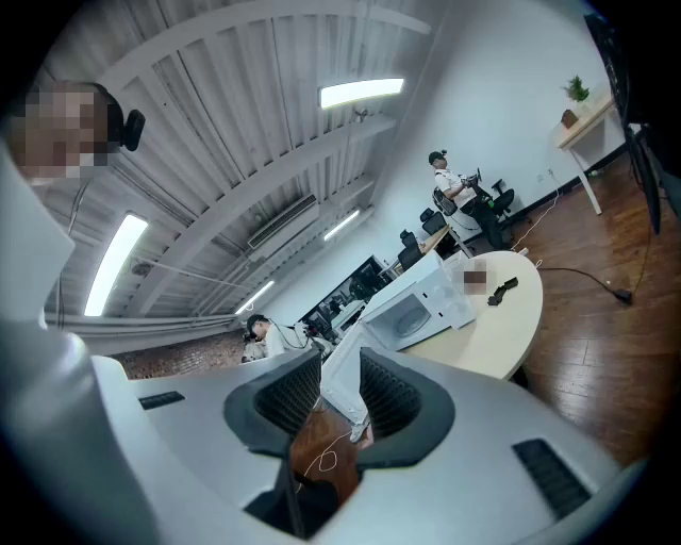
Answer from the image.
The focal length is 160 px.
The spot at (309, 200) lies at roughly 268 centimetres from the camera.
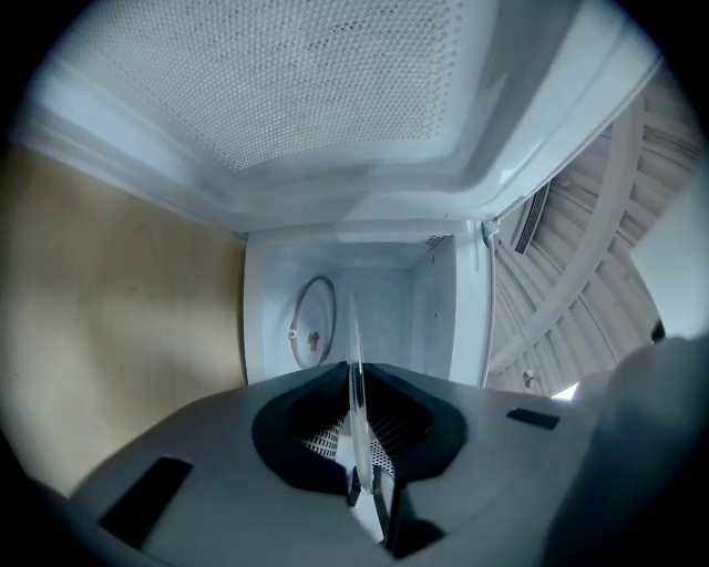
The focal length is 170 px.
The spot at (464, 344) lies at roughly 12 centimetres from the camera.
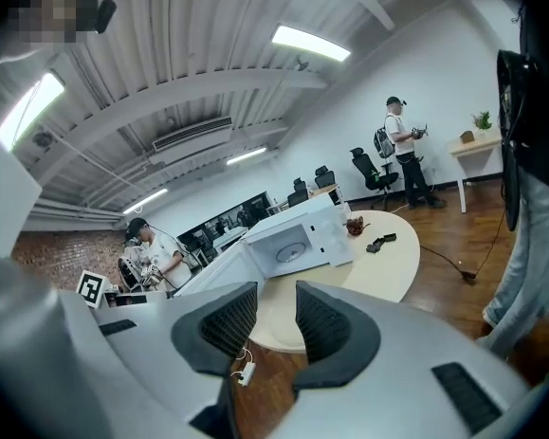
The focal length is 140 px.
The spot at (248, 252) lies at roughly 66 centimetres from the camera.
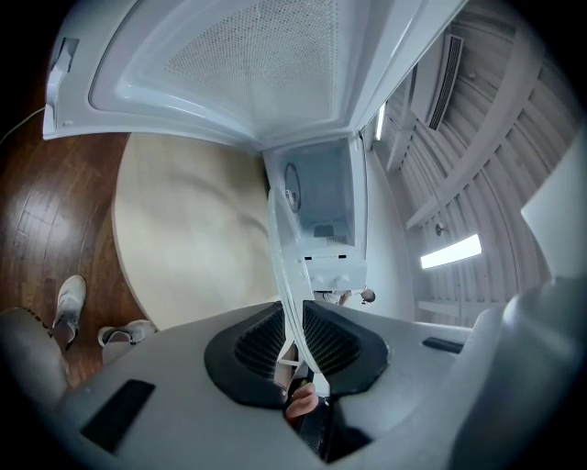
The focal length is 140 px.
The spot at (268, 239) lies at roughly 36 centimetres from the camera.
